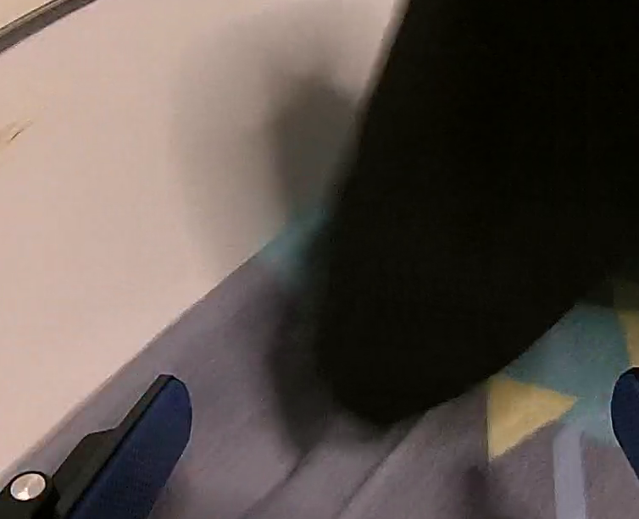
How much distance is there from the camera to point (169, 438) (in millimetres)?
110

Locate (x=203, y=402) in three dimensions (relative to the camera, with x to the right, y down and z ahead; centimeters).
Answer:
(-4.7, 5.7, 20.0)

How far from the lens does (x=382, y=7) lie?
12.35 inches

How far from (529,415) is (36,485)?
15.1 cm

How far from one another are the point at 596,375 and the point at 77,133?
0.23m

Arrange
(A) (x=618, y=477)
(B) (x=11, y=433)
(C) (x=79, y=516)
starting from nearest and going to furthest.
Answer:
(C) (x=79, y=516), (A) (x=618, y=477), (B) (x=11, y=433)

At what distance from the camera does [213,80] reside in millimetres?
240

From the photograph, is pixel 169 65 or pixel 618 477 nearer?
pixel 618 477

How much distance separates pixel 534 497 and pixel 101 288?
0.630 ft

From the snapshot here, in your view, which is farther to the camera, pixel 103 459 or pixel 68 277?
pixel 68 277

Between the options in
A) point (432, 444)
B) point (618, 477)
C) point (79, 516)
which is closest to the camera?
point (79, 516)

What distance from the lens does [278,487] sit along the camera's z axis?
0.17 meters

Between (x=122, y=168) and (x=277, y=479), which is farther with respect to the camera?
(x=122, y=168)

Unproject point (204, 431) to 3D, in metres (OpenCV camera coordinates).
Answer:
(-0.045, 0.065, 0.189)

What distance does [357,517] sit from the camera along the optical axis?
0.493 feet

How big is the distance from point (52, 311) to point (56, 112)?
8.5 cm

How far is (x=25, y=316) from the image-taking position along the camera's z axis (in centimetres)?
20.2

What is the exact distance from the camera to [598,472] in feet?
0.45

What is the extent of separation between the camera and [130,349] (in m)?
0.23

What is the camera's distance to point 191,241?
250 millimetres

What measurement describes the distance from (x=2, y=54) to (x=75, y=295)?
106 millimetres

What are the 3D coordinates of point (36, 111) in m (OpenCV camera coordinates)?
(-0.116, -0.056, 0.181)
